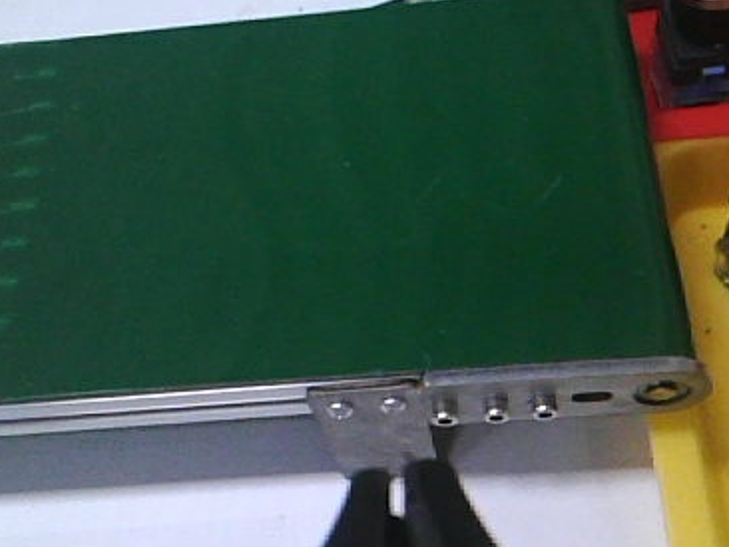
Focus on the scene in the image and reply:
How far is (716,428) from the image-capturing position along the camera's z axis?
0.330 m

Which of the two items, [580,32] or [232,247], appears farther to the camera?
[580,32]

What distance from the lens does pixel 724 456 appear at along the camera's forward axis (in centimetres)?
32.4

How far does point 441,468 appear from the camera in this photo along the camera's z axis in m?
0.113

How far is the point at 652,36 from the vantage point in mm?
420

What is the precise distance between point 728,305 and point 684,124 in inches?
2.68

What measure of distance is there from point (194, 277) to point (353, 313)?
0.174 ft

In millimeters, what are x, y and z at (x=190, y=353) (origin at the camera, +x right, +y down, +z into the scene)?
(-52, 24, 293)

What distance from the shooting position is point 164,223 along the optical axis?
0.319 metres

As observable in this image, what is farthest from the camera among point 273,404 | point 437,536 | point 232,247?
point 232,247

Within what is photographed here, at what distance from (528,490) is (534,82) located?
13.8 cm

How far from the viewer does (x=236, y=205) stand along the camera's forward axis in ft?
1.048

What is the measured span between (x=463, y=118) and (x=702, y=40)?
0.104m

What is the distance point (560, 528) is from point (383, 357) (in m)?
0.093

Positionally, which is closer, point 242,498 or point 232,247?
point 232,247

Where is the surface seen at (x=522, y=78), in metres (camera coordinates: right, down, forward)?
(0.054, -0.066, 0.331)

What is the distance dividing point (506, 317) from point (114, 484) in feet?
0.528

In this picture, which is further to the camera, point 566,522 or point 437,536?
point 566,522

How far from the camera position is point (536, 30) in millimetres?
341

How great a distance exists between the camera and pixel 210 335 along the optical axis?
29.6 centimetres

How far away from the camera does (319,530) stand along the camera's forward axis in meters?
0.335

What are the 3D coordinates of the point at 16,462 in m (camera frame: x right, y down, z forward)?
(-0.127, 0.069, 0.365)

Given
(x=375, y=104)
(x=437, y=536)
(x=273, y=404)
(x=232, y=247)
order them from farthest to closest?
(x=375, y=104)
(x=232, y=247)
(x=273, y=404)
(x=437, y=536)
